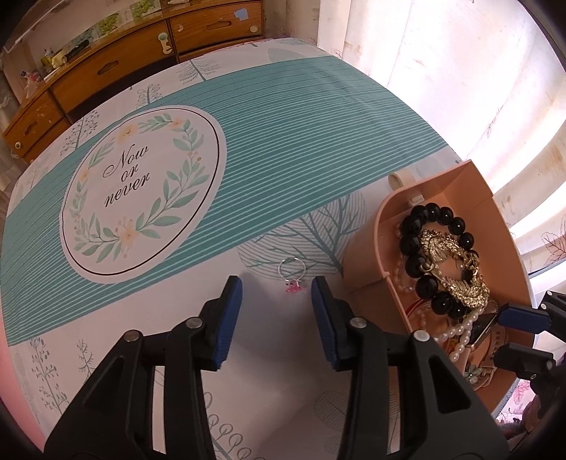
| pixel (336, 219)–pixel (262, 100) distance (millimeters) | 152 |
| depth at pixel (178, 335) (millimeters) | 66 |
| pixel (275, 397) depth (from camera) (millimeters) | 98 |
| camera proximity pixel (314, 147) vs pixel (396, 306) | pixel (396, 306) |
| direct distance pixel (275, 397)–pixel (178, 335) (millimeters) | 78 |
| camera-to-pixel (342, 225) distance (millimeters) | 145 |
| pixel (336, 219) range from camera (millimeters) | 147 |
